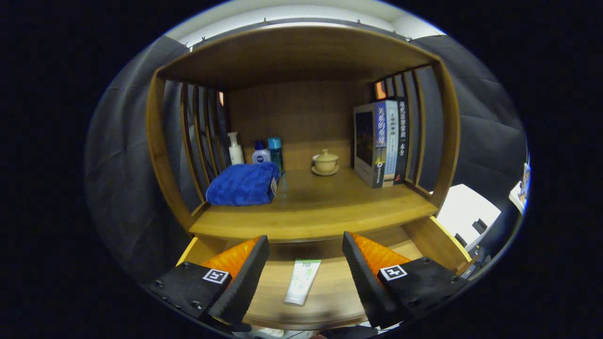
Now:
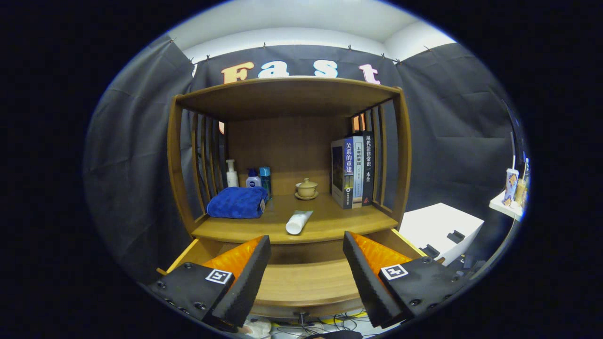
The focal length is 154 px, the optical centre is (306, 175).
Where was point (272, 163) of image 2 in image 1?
[284, 133]
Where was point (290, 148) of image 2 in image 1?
[304, 115]
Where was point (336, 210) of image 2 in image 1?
[363, 190]
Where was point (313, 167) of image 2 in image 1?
[332, 137]
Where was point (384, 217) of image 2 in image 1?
[421, 200]
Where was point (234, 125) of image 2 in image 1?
[236, 94]
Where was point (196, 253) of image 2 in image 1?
[198, 251]
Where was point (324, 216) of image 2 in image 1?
[349, 199]
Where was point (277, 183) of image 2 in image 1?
[289, 156]
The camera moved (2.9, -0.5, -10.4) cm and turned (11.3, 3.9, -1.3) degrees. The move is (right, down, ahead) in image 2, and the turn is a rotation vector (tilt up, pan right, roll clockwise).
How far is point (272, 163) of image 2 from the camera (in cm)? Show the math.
Match in image 1: (284, 133)
Lens distortion: too large to triangulate
Depth by eye ≈ 65.8 cm
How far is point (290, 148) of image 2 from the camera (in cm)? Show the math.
Match in image 1: (304, 115)
Lens distortion: too large to triangulate
Depth by eye ≈ 65.5 cm
